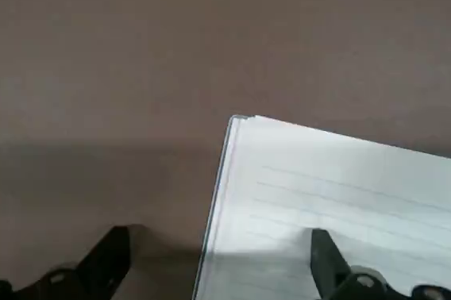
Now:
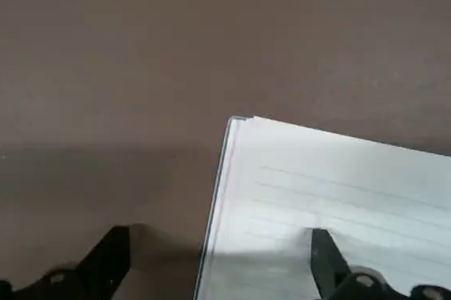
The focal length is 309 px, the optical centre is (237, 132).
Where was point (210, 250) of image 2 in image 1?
[209, 250]
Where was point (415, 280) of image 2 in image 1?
[416, 280]
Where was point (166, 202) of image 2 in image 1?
[166, 202]
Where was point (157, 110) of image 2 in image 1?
[157, 109]
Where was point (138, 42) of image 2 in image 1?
[139, 40]
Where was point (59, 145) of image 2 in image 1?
[57, 144]
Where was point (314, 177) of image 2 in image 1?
[315, 177]
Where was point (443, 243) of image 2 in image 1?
[443, 244]
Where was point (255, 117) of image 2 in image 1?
[256, 116]
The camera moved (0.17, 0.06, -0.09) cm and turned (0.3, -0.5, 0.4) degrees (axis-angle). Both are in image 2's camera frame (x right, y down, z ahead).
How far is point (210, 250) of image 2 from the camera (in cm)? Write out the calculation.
Same point in image 1: (209, 250)
Lens distortion: small
With the camera's turn undone = (209, 250) rotated by (-0.3, 0.5, -0.4) degrees = (212, 252)
Disparity in x = 212 - 210 = 2 px, too small to triangulate
Depth by eye ≈ 14.8 cm
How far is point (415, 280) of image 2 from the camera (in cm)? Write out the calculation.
Same point in image 1: (416, 280)
Lens distortion: small
With the camera's turn undone = (416, 280) rotated by (-0.3, 0.5, -0.4) degrees = (421, 281)
Disparity in x = 421 - 415 = 6 px, too small to triangulate
Depth by eye ≈ 14.0 cm
